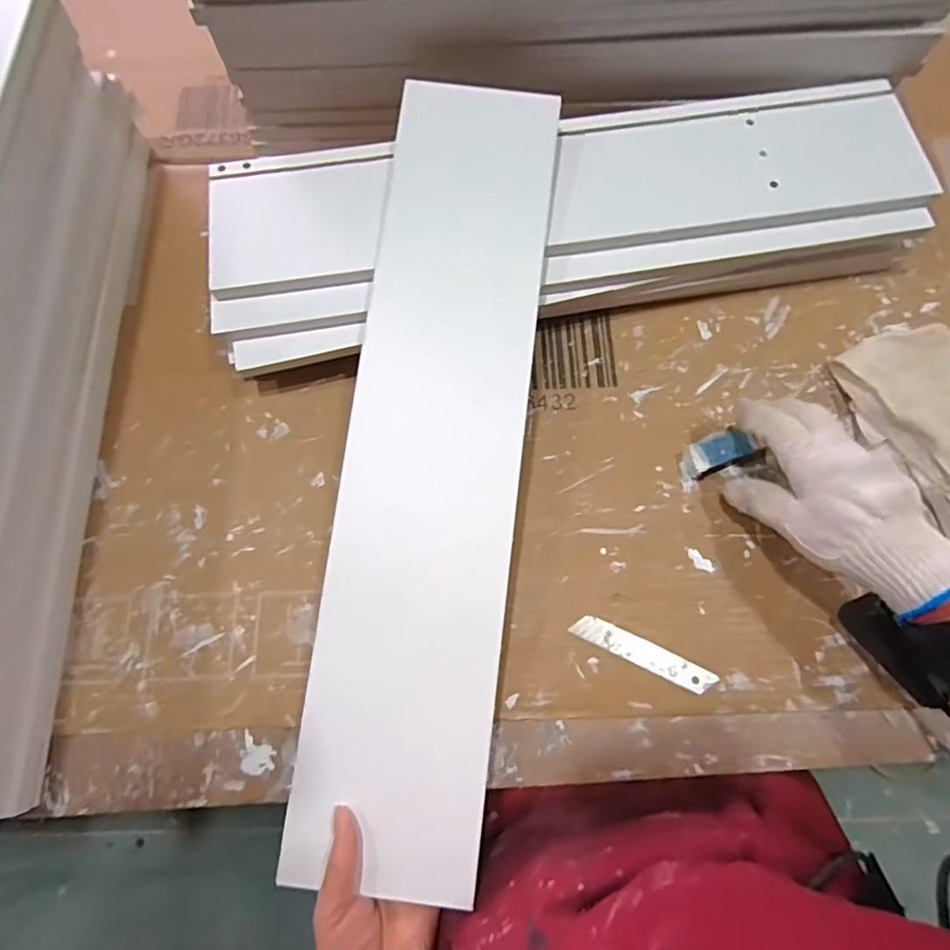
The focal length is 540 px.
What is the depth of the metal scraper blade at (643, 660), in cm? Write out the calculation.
Edge pixels: (577, 621), (711, 687)
Physical size ≈ 10.4 cm
Size in pixels = √((711 - 577)² + (687 - 621)²) = 149 px
Distance = focal length · physical size / size in pixels = 540 · 10.4 / 149 = 37.7 cm
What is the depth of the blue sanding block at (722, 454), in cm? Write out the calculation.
Edge pixels: (683, 465), (755, 440)
Physical size ≈ 5.7 cm
Size in pixels = √((755 - 683)² + (465 - 440)²) = 76 px
Distance = focal length · physical size / size in pixels = 540 · 5.7 / 76 = 40.5 cm
